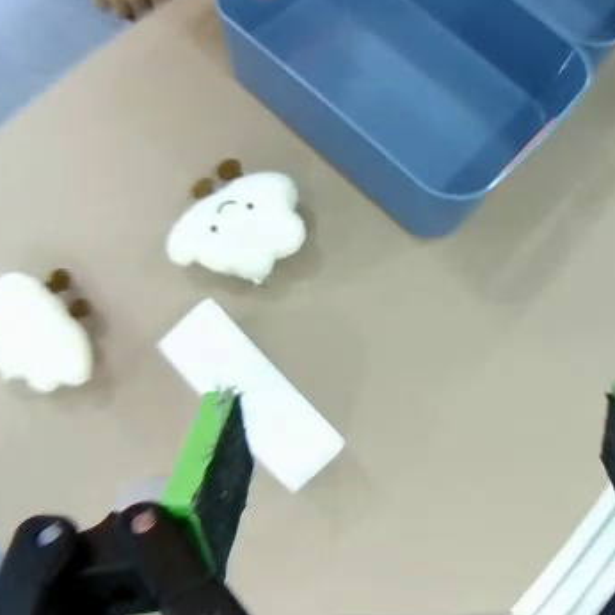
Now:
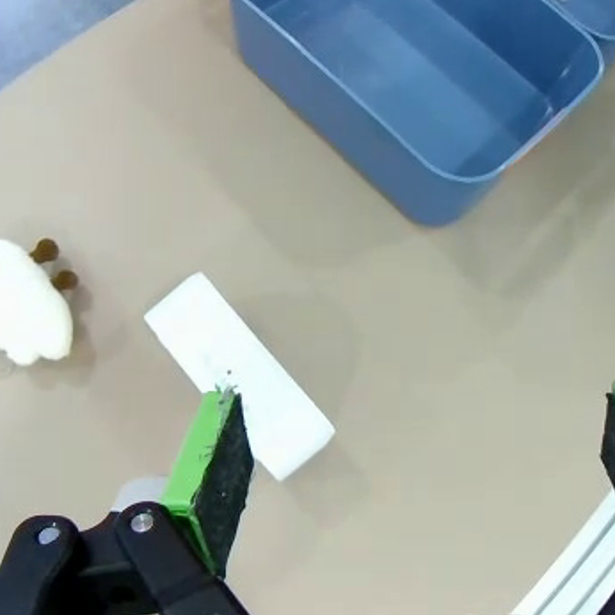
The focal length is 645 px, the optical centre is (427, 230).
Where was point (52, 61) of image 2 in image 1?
[52, 90]
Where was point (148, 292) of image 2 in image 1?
[161, 317]
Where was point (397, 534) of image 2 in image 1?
[406, 533]
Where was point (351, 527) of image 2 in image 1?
[363, 529]
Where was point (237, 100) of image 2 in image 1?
[235, 121]
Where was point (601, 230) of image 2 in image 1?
[594, 231]
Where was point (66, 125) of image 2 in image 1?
[70, 154]
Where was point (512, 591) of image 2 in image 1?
[513, 587]
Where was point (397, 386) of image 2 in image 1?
[401, 394]
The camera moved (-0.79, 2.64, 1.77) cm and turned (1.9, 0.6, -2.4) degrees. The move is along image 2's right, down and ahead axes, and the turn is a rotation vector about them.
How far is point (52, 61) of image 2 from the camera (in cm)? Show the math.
Same point in image 1: (52, 90)
Lens distortion: too large to triangulate
Depth by eye ≈ 49.5 cm
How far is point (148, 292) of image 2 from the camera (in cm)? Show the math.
Same point in image 1: (161, 317)
Lens distortion: too large to triangulate
Depth by eye ≈ 44.1 cm
